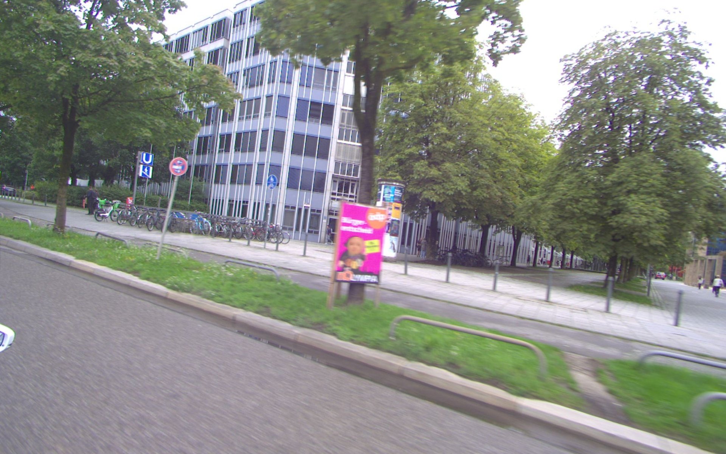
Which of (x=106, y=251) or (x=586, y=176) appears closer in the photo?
(x=106, y=251)

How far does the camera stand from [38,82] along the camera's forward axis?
9483mm

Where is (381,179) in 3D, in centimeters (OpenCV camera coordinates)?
(89, -294, 1965)

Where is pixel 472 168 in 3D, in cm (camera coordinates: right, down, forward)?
(616, -373, 2122)

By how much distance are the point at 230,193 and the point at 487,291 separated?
106 ft

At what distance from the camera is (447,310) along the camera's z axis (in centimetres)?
776

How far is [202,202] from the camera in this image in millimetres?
39886

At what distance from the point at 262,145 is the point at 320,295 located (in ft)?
101

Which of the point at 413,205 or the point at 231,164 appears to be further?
the point at 231,164

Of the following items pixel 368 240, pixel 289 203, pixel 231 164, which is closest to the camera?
pixel 368 240

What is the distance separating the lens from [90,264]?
8.27 meters

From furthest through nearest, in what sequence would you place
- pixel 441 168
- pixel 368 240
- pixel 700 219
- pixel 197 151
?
pixel 197 151, pixel 441 168, pixel 700 219, pixel 368 240

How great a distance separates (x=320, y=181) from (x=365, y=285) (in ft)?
116

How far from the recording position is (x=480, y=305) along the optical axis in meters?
8.54

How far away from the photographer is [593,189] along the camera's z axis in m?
17.0

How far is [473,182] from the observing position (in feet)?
70.3

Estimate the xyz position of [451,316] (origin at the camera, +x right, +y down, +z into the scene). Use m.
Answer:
(1.69, 1.48, 7.26)

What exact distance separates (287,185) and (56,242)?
2498 cm

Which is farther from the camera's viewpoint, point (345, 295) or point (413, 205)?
point (413, 205)

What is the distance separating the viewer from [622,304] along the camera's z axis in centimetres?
1358

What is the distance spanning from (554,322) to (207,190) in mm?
39833

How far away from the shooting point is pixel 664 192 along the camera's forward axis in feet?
51.5

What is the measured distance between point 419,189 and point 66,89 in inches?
576
